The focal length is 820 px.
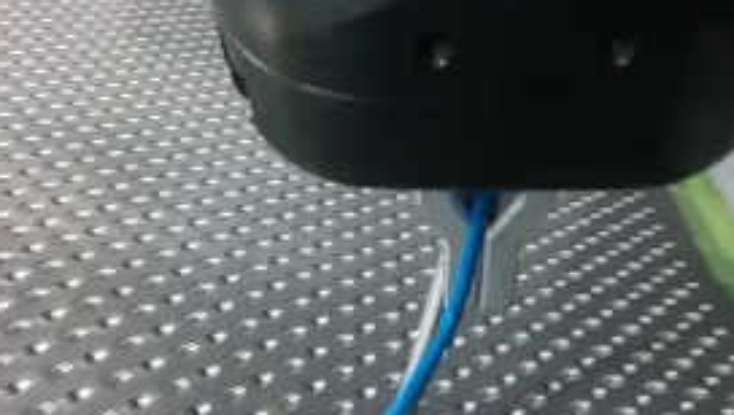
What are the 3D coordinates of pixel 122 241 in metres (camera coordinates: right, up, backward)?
(-0.107, -0.015, -0.367)

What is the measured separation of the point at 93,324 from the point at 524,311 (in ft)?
0.62

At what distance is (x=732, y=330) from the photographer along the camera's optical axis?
403 mm

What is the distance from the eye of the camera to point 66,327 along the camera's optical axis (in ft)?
1.03

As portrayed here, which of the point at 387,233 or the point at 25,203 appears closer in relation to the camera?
the point at 25,203

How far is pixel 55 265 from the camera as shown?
346mm

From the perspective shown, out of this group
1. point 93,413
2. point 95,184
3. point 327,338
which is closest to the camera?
point 93,413

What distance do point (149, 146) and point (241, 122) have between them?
65 millimetres

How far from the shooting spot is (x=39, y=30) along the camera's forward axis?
0.54 m

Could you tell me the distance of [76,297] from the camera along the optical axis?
0.33 metres

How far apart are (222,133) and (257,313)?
166 mm

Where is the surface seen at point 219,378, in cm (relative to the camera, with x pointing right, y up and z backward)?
(-5.4, -6.3, -30.4)

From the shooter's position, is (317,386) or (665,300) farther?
(665,300)

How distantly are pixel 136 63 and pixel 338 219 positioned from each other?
199 mm

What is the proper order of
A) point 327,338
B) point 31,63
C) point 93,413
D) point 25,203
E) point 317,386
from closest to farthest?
point 93,413 → point 317,386 → point 327,338 → point 25,203 → point 31,63

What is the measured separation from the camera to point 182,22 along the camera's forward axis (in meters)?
0.61

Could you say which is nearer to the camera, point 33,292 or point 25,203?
point 33,292

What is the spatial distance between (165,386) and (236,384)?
0.03 metres

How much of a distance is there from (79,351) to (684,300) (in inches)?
11.54

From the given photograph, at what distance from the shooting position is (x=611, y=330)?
0.38 m

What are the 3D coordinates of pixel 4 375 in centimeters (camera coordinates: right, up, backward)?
(-12.4, -5.8, -28.7)

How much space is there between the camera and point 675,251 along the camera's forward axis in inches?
18.28

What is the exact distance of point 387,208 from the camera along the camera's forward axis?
437 mm
